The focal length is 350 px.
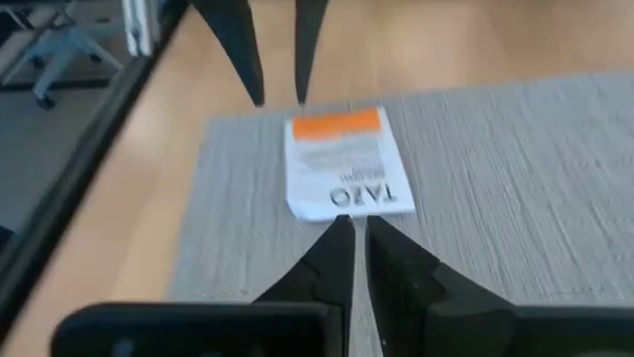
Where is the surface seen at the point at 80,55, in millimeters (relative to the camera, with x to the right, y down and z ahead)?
(-1205, -628, 1835)

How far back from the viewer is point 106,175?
9.14 inches

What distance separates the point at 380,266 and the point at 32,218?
0.741 ft

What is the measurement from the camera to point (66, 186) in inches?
8.93

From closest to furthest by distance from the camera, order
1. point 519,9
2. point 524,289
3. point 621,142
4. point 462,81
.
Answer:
point 524,289, point 621,142, point 462,81, point 519,9

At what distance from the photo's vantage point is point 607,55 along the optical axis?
242 mm

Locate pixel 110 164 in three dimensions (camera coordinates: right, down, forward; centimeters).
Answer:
(-13.6, -0.9, 23.8)

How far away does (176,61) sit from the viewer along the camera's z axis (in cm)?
30.5

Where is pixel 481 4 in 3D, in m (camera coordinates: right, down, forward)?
(0.141, -0.148, 0.299)

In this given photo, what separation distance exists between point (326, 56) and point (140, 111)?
0.148 m

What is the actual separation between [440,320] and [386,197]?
128 millimetres

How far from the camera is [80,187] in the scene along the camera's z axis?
22.9 centimetres

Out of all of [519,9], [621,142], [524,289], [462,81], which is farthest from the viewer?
[519,9]

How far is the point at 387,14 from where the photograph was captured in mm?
307

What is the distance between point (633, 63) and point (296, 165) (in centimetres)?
23.8

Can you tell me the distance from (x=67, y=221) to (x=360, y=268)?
0.576 ft

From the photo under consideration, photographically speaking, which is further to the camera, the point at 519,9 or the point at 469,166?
the point at 519,9

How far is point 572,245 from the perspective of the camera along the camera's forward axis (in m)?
0.164

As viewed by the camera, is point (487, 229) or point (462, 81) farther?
point (462, 81)

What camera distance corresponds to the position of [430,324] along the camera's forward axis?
0.198 ft

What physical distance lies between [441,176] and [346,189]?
0.182ft

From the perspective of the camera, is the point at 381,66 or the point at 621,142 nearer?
the point at 621,142

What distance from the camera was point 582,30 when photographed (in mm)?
262
